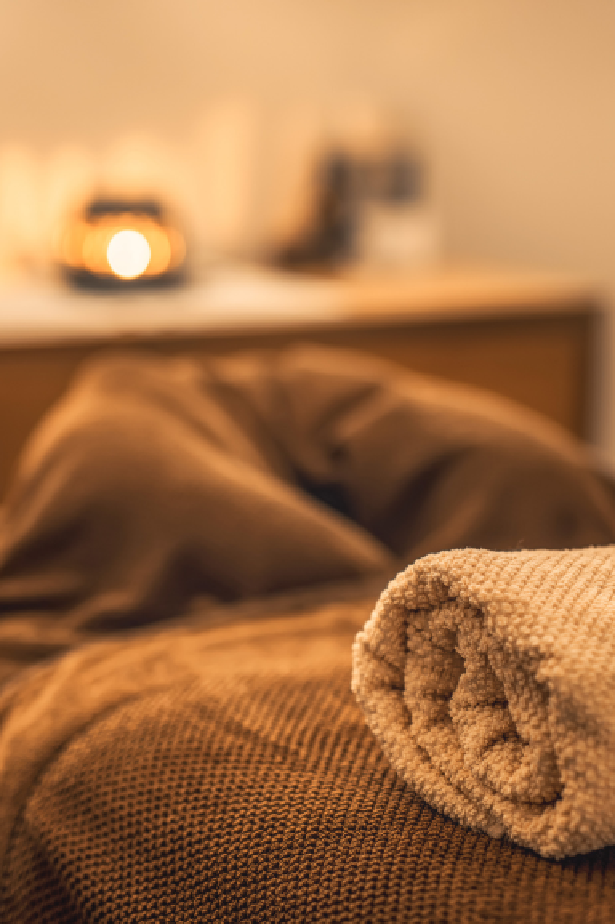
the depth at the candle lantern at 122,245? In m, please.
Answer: Roughly 1.444 metres from the viewpoint.
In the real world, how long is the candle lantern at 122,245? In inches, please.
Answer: Probably 5.1 inches.
